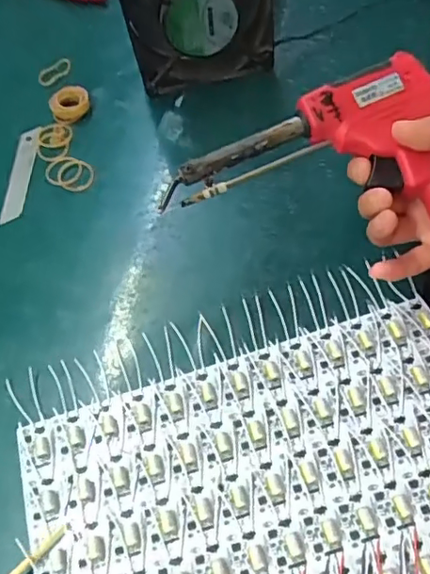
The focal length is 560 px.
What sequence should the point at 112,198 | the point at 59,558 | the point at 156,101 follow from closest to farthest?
the point at 59,558 < the point at 112,198 < the point at 156,101

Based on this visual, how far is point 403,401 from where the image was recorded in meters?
0.35

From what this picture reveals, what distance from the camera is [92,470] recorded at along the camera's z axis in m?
0.36

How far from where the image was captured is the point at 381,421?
34.7cm

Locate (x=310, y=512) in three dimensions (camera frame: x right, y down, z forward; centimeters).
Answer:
(5.8, 13.5, 32.6)

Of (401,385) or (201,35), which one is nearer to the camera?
(401,385)

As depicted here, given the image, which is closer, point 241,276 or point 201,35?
point 241,276

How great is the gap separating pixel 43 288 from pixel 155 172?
13.2 centimetres

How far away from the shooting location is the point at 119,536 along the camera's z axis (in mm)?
334

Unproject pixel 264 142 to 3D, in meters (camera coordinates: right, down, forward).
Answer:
(0.032, -0.092, 0.357)

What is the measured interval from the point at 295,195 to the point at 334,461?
211 millimetres

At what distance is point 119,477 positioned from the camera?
34.8cm

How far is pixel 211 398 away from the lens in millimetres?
369

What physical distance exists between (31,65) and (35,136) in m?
0.08

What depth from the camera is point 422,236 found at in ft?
1.21

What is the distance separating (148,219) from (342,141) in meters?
0.17

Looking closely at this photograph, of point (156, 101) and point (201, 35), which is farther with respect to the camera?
point (156, 101)

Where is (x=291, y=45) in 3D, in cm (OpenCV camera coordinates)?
(7.1, -22.3, 51.8)

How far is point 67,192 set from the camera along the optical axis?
47.4 cm

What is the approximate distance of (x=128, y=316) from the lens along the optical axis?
41.1cm

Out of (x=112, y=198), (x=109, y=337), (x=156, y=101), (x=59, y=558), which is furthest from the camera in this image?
(x=156, y=101)

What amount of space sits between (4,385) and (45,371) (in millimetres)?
29

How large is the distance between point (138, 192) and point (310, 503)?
0.28 m
